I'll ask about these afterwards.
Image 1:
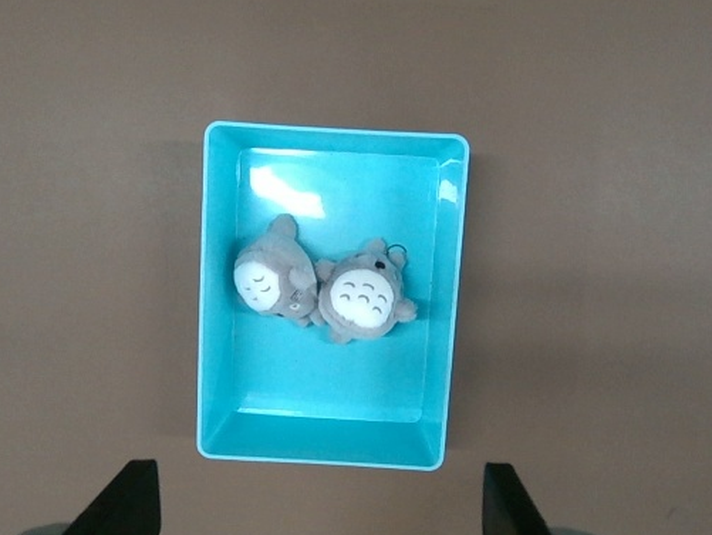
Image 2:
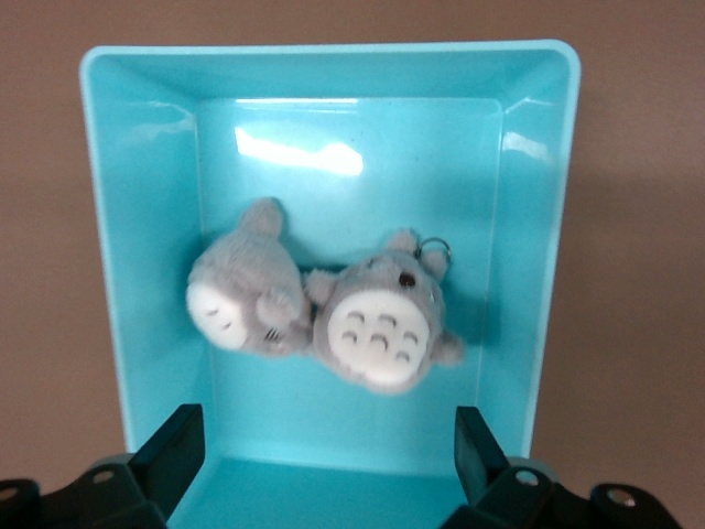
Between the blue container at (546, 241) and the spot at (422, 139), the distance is 0.12 meters.
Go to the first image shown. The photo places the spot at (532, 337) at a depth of 0.62 meters.
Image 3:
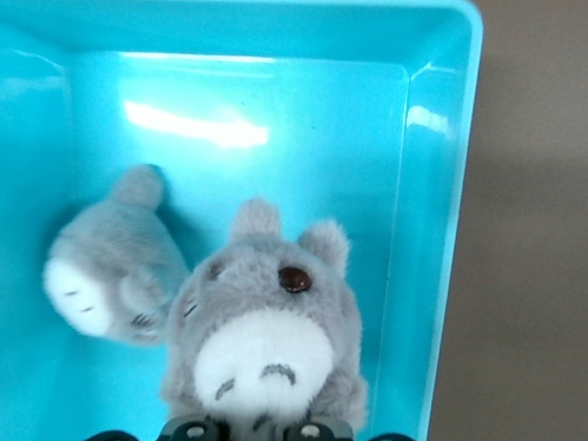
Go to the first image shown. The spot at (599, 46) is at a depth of 0.59 meters.
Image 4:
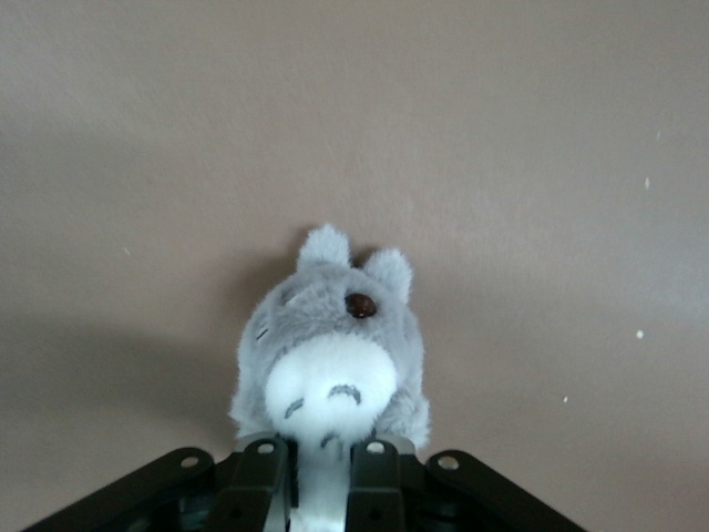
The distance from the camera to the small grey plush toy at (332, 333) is 0.13 meters.
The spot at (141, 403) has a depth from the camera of 0.18 meters.
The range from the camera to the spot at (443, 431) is 0.22 meters.
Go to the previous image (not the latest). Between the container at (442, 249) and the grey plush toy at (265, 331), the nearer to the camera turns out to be the grey plush toy.
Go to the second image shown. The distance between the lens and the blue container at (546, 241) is 0.22 meters.
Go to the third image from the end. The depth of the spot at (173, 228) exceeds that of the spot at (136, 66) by 0.06 meters.
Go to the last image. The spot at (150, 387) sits 0.18 meters from the camera.
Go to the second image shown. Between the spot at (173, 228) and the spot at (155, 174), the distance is 0.04 meters.
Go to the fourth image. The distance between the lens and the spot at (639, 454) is 0.26 meters.
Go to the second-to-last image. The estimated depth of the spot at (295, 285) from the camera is 0.15 meters.
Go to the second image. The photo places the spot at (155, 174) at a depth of 0.27 meters.
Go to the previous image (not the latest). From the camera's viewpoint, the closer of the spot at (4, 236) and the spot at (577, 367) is the spot at (4, 236).
